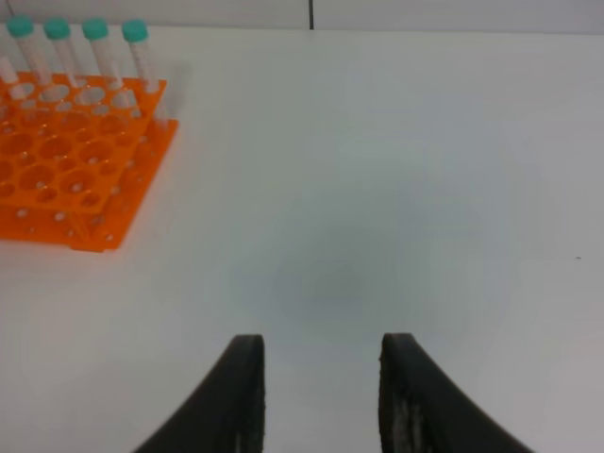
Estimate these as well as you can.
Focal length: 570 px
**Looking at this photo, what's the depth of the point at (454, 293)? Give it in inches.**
17.2in

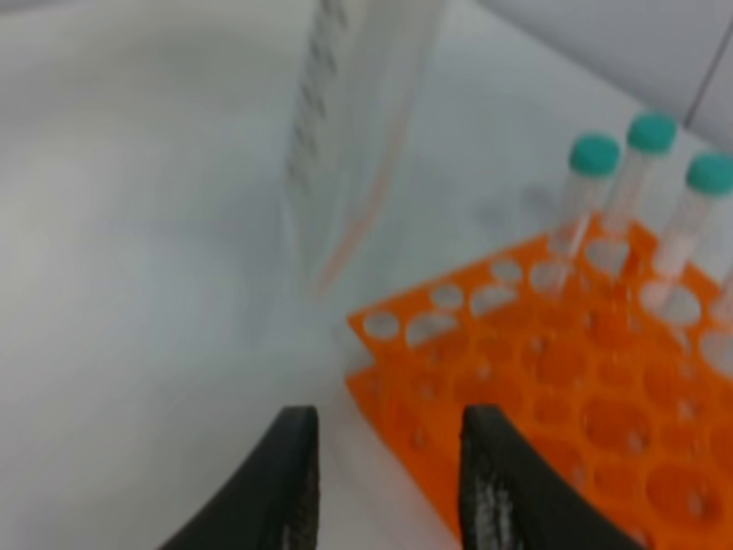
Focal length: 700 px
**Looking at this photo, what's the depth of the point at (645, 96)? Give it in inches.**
23.0in

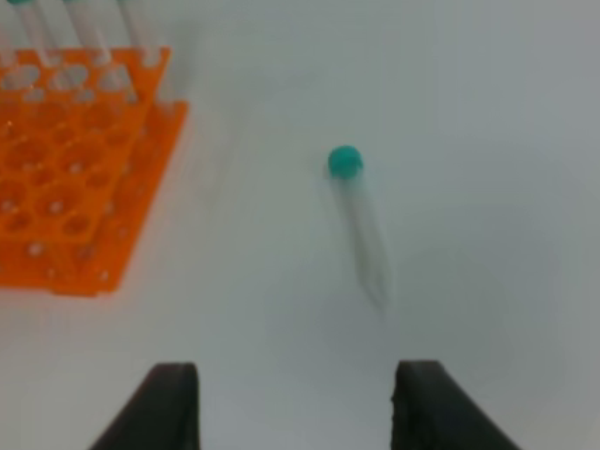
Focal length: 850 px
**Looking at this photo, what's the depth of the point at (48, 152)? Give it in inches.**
19.9in

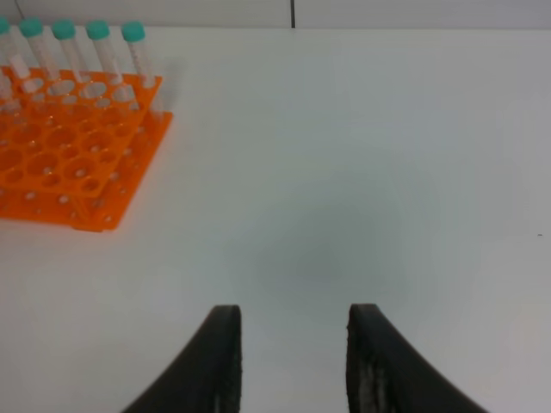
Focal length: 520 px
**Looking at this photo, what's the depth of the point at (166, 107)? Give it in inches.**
23.1in

